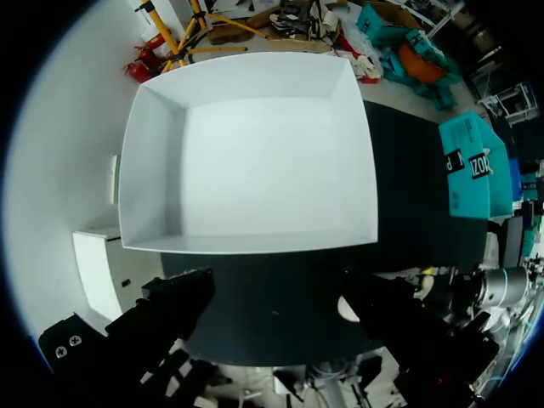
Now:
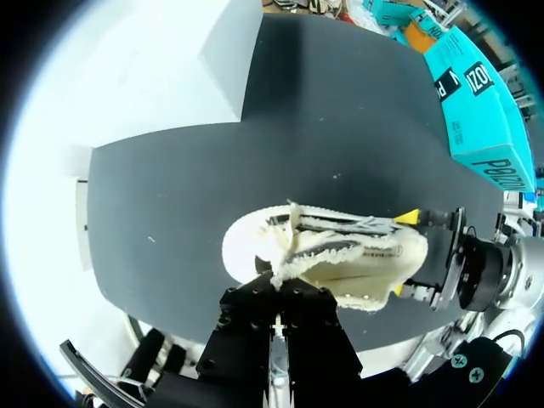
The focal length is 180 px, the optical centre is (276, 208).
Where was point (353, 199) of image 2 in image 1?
[397, 264]
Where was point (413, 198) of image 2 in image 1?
[425, 252]
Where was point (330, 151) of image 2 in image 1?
[388, 241]
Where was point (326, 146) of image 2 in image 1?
[386, 239]
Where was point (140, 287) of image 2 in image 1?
[254, 345]
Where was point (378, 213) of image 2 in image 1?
[408, 267]
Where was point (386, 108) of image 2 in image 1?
[416, 200]
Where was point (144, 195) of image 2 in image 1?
[263, 286]
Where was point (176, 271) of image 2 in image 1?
[295, 327]
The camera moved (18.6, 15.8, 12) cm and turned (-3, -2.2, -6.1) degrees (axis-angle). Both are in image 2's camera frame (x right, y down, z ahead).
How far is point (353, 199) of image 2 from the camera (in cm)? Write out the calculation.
Match in image 1: (397, 264)
Lens distortion: too large to triangulate
Depth ≈ 22.4 cm
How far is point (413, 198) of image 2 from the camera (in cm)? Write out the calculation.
Match in image 1: (425, 252)
Lens distortion: too large to triangulate
Depth ≈ 21.9 cm
